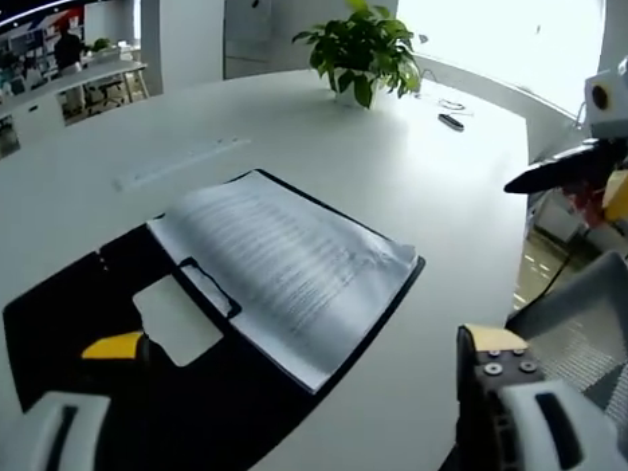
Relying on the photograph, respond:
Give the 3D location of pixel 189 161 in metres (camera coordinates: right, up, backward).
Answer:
(-0.239, 0.139, -0.493)

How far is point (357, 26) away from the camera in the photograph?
66.9cm

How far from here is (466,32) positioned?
61.91 inches

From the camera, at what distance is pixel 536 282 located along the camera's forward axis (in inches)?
56.11

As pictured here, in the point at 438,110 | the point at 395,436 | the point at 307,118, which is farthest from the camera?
the point at 438,110

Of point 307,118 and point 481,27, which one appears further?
point 481,27

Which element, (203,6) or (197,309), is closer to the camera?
(197,309)

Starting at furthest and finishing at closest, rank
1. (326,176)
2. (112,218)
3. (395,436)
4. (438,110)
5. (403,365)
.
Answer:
(438,110) > (326,176) > (112,218) > (403,365) > (395,436)

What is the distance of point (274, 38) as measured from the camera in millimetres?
2573

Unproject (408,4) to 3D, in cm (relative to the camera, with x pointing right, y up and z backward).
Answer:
(83.7, 191.4, -169.4)

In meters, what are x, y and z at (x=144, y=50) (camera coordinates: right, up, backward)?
(-1.768, 1.879, -2.067)

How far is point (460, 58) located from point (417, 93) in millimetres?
1164

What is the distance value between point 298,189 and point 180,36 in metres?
2.692

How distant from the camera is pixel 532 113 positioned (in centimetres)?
155.1

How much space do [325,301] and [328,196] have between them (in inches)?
7.99

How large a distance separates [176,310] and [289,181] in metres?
0.284

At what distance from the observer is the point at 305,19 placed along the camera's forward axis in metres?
2.265

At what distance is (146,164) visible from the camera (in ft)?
1.566

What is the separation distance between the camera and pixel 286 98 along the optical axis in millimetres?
846

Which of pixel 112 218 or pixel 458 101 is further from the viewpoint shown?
pixel 458 101

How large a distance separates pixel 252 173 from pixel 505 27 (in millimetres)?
2336

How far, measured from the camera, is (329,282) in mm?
303

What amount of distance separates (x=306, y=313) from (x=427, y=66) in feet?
7.727
